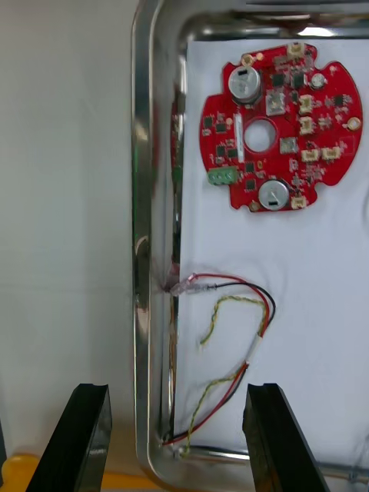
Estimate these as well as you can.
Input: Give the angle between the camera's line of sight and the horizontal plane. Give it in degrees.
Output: 74 deg
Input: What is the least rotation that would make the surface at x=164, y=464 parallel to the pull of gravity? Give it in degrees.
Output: 15 deg
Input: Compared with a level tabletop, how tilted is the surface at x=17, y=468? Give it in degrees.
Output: 54 deg
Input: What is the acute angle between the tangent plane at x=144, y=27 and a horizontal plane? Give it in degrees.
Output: 2 deg
